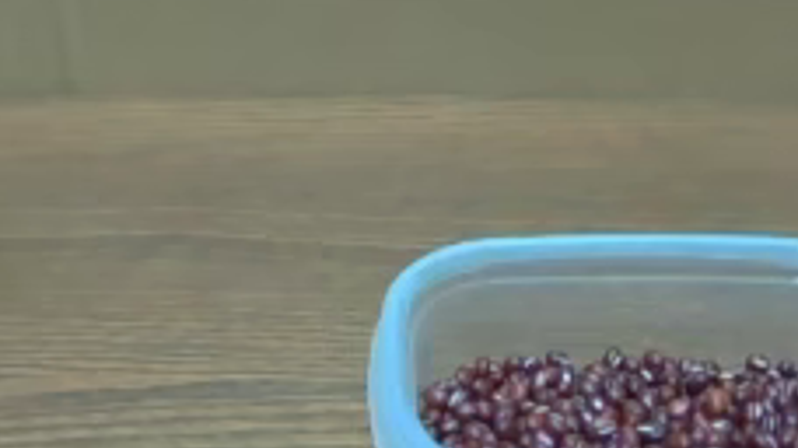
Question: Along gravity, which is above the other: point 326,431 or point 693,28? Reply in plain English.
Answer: Of point 326,431 and point 693,28, point 693,28 is higher.

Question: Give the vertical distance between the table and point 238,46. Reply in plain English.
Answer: Point 238,46 is 1.1 inches above the table.

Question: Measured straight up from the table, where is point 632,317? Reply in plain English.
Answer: Point 632,317 is 2.1 inches above the table.

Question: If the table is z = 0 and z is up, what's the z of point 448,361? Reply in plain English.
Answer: Relative to the table, the height of point 448,361 is 1.8 inches.

